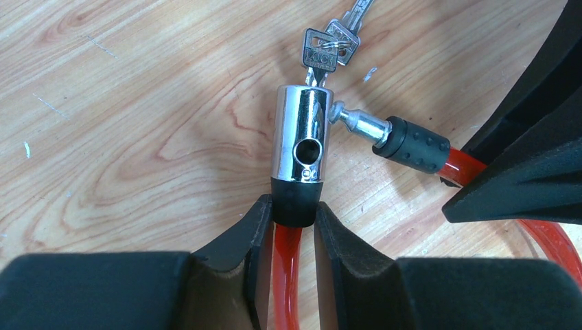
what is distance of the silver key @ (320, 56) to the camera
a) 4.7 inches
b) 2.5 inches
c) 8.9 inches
a
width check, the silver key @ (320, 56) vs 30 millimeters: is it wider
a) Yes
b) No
b
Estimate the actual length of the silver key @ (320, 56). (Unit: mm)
22 millimeters
